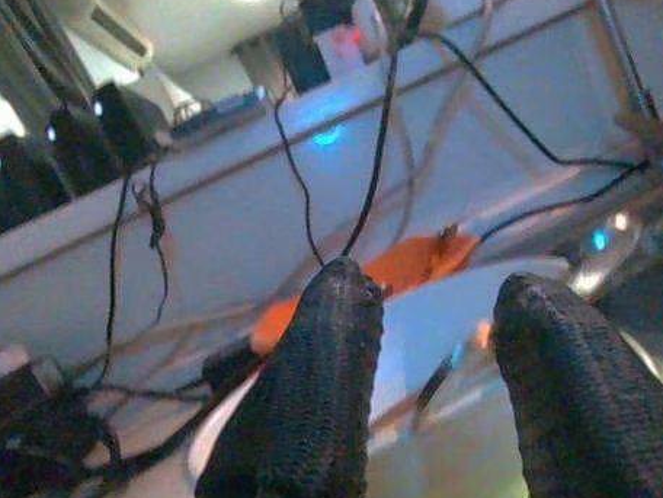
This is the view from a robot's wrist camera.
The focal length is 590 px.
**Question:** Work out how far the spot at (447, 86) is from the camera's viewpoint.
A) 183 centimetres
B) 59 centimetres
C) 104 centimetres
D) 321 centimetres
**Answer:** B) 59 centimetres

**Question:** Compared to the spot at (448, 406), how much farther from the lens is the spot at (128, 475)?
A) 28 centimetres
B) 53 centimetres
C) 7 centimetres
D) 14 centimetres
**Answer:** A) 28 centimetres

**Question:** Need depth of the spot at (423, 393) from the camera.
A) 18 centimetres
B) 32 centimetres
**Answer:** A) 18 centimetres

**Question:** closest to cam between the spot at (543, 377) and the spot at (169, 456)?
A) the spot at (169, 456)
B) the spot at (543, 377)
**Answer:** B) the spot at (543, 377)

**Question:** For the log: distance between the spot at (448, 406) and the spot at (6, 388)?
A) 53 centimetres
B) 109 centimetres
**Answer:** A) 53 centimetres

